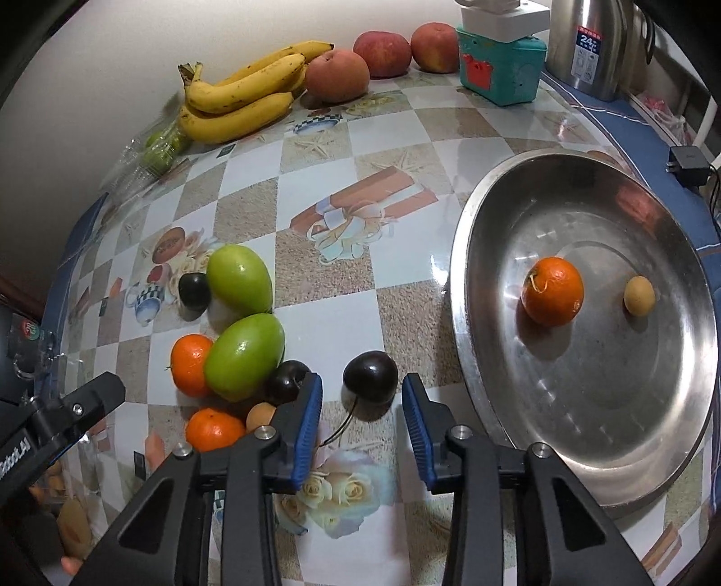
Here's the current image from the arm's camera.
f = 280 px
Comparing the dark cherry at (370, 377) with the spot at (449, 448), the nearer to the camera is the spot at (449, 448).
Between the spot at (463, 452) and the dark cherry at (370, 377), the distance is 0.07 m.
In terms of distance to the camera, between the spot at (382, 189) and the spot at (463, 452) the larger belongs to the spot at (382, 189).
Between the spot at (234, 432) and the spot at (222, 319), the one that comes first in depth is the spot at (234, 432).
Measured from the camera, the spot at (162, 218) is 0.25 m away.
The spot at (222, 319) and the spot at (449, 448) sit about 0.17 m from each other.
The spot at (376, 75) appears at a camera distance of 0.26 m.
